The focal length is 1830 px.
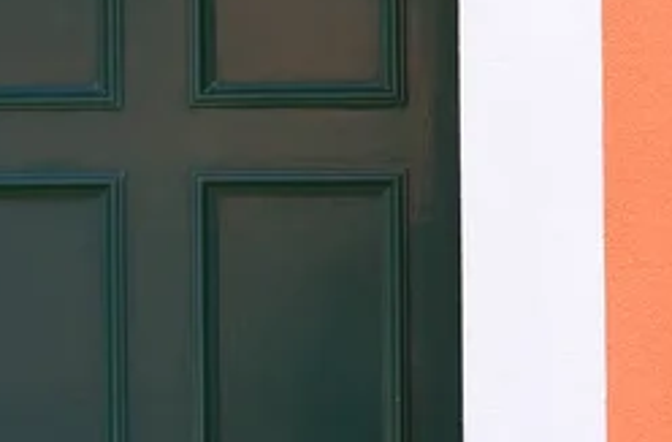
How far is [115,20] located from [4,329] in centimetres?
47

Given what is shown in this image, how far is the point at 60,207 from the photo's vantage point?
2646 mm

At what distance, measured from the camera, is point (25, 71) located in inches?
105

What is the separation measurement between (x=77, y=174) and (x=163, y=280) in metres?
0.19

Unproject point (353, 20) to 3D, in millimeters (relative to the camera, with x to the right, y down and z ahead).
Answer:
(26, -286, 2637)

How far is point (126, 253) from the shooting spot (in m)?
2.62

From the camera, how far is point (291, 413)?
2600mm

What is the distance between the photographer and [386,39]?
262 cm

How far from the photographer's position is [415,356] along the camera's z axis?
8.53 feet

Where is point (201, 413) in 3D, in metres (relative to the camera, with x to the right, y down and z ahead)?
(-0.19, 0.27, 2.59)

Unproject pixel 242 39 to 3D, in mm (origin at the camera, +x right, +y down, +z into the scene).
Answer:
(-133, -259, 2646)

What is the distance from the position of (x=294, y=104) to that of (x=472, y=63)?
0.41m

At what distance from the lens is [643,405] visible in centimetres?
226

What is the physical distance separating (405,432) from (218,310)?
0.32m

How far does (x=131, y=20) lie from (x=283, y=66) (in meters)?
0.23

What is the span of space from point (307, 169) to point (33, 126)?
15.5 inches

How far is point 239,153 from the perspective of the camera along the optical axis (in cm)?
263

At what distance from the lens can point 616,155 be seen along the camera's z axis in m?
2.28
